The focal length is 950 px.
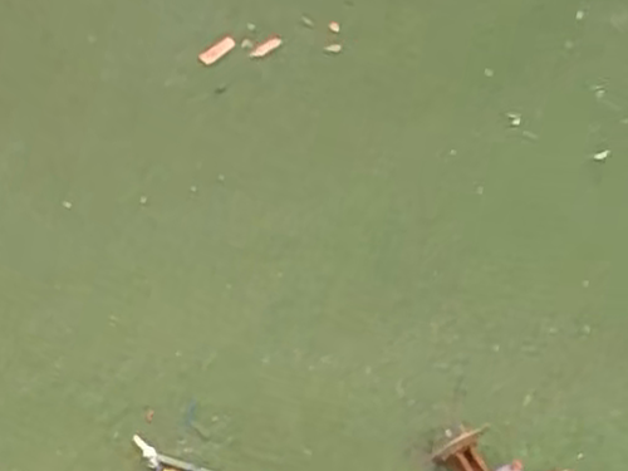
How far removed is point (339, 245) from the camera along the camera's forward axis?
1.703 meters

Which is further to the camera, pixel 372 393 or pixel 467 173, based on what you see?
pixel 467 173

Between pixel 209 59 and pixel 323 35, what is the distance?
25.4 centimetres

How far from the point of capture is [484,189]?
70.95 inches

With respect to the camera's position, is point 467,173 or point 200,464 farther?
point 467,173

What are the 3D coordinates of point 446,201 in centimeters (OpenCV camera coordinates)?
(24.9, -6.2, 180.2)

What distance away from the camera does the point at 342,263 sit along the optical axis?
1681 mm

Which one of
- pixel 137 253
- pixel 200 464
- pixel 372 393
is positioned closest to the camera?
pixel 200 464

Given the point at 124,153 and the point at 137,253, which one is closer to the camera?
the point at 137,253

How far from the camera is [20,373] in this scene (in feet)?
5.295

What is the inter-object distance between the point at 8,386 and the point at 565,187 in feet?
3.535

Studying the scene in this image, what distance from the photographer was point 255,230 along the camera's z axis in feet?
5.654

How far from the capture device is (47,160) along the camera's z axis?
2.032 meters

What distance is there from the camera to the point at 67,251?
1.845 meters

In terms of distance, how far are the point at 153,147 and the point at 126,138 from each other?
8.6 cm

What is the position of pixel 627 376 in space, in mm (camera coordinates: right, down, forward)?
(524, 236, 1579)

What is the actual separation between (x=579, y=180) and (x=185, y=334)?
0.814 metres

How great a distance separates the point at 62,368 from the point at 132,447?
0.241 metres

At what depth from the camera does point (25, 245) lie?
1879mm

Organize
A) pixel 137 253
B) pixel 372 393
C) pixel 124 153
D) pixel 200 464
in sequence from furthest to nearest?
1. pixel 124 153
2. pixel 137 253
3. pixel 372 393
4. pixel 200 464

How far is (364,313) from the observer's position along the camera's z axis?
1.634 m

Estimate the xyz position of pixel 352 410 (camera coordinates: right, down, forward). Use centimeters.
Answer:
(6.2, 28.5, 152.1)

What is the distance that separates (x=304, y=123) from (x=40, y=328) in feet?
2.100
